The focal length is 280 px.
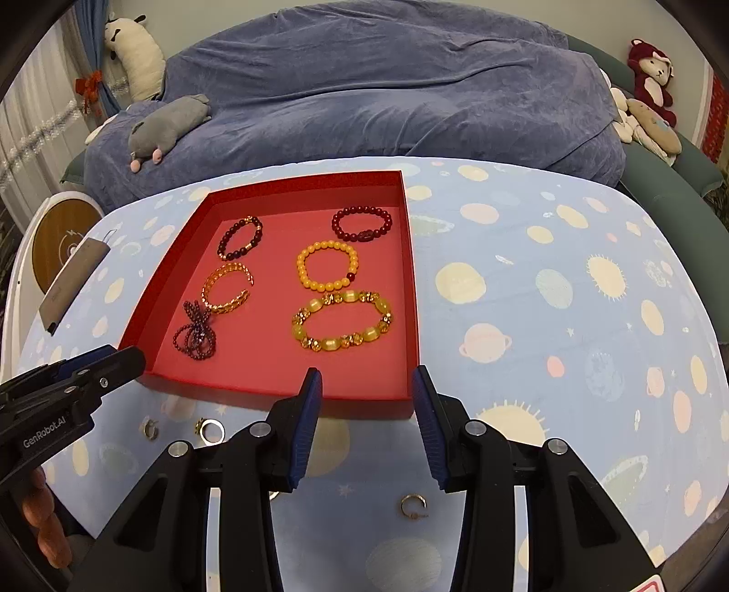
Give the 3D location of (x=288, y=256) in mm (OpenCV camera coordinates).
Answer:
(-81, -52, 283)

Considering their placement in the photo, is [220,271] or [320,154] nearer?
[220,271]

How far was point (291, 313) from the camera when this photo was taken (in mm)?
239

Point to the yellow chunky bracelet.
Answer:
(342,321)

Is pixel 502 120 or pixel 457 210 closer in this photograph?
pixel 457 210

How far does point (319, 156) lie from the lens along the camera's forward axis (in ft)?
2.488

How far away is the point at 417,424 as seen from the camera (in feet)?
0.597

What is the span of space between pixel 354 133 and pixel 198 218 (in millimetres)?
614

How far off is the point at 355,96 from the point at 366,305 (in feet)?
3.045

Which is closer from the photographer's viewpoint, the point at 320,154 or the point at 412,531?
the point at 412,531

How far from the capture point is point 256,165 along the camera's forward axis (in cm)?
77.1

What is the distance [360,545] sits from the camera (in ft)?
0.438

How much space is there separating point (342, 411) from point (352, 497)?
0.061 metres

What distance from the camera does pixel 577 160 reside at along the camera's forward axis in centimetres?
66.8

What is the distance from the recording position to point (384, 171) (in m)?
0.280

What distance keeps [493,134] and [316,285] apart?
793mm

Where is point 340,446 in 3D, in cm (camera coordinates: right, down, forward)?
(-1.7, 9.6, 17.6)

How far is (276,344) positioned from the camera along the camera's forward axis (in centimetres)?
22.3
